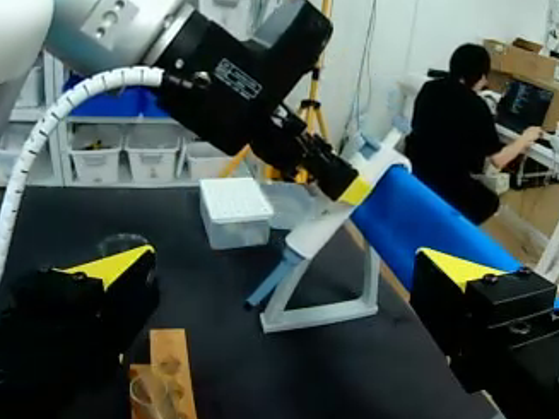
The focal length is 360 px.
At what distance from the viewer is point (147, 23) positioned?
16.5cm

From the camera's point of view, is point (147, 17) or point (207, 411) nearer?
point (147, 17)

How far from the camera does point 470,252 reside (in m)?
0.21

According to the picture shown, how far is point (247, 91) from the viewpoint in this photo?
21.1 cm

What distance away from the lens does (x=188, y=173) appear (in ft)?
6.78

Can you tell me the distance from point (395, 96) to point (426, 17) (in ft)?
2.31

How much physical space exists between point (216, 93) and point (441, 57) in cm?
304.0

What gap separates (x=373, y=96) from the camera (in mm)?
2623

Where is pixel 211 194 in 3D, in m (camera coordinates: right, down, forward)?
(-0.118, -0.025, 0.619)

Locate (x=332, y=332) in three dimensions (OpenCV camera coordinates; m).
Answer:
(0.069, 0.170, 0.470)

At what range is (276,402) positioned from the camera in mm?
371

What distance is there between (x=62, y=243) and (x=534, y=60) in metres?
3.61

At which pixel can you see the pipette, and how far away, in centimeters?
(298, 248), 31.9 centimeters

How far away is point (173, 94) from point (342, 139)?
104.07 inches

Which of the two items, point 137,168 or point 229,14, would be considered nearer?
point 229,14

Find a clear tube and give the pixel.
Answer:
[146, 397]

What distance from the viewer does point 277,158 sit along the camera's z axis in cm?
23.6

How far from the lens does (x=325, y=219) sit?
1.030 ft

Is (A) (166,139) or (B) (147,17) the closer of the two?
(B) (147,17)
